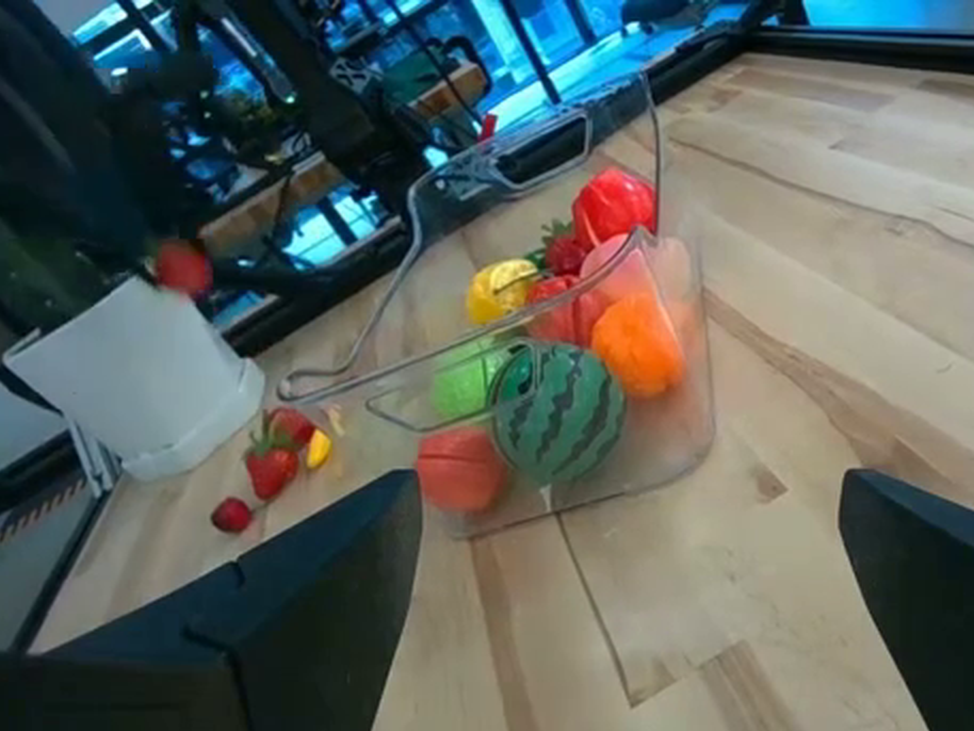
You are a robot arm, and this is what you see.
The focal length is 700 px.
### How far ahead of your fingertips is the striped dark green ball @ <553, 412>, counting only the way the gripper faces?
7 in

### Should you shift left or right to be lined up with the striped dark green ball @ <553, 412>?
left

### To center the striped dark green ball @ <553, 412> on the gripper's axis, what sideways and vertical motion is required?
left by 1 in, down by 2 in

